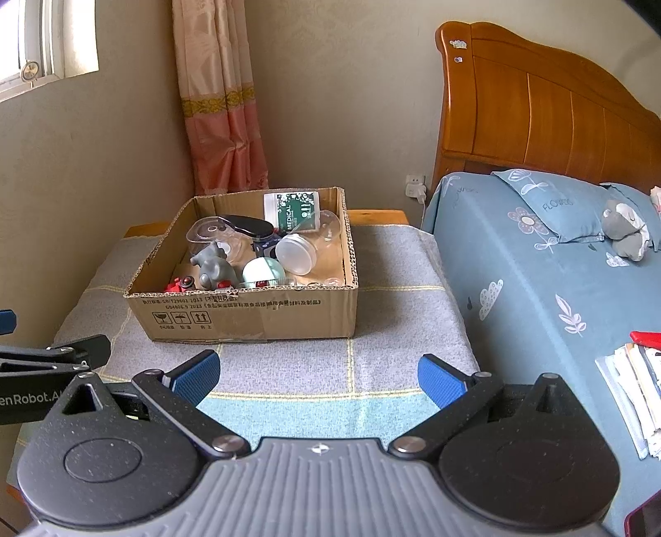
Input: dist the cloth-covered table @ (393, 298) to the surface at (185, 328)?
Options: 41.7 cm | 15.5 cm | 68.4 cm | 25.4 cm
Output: 25.4 cm
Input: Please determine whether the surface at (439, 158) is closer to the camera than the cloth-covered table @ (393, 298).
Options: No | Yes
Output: No
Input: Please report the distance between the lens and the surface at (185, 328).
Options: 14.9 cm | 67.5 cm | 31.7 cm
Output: 31.7 cm
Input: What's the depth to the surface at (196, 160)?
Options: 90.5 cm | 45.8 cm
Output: 90.5 cm
